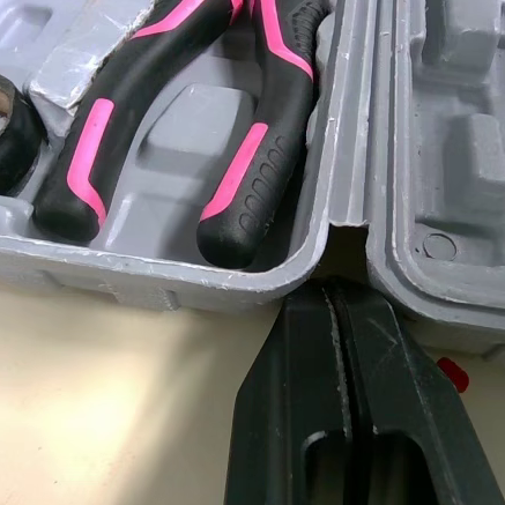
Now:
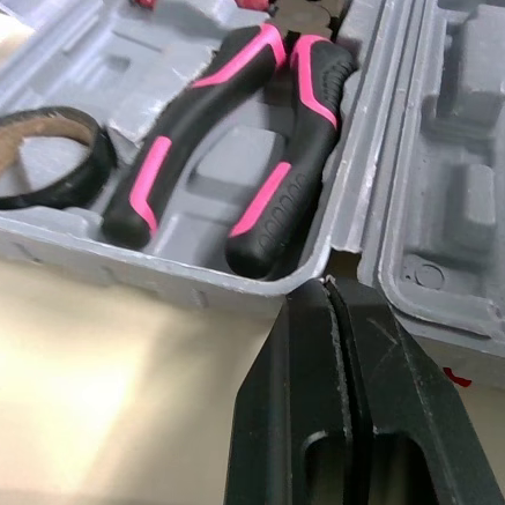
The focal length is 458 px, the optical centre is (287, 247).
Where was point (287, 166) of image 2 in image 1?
[263, 128]
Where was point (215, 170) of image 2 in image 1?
[172, 138]
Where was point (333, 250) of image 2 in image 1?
[331, 226]
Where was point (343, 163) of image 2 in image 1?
[331, 120]
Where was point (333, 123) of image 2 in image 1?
[309, 74]
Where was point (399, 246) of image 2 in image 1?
[411, 215]
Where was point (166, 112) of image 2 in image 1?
[104, 69]
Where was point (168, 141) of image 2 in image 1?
[110, 104]
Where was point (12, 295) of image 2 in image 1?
out of view
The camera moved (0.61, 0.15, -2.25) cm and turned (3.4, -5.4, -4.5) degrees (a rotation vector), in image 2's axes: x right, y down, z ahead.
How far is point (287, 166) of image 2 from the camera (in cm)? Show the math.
Match in image 1: (263, 128)
Lens distortion: small
With the camera's turn undone = (263, 128) rotated by (-3.4, 5.4, 4.5) degrees = (314, 157)
Shift in x = 314 - 287 = 27 px
Pixels from centre = 314 - 287 = 27 px
Depth = (focal length * move right - pixels from centre * move ahead) / shift = (458 * 0.61 - 27 * (-2.25)) / 27 = (279.38 - (-60.75)) / 27 = 340.13 / 27 = 12.6 cm
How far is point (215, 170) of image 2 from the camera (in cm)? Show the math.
Match in image 1: (172, 138)
Lens distortion: small
With the camera's turn undone = (172, 138) rotated by (-3.4, 5.4, 4.5) degrees = (226, 161)
Shift in x = 226 - 215 = 11 px
Pixels from centre = 226 - 287 = -61 px
Depth = (focal length * move right - pixels from centre * move ahead) / shift = (458 * 0.61 - (-61) * (-2.25)) / 11 = (279.38 - 137.25) / 11 = 142.13 / 11 = 12.9 cm
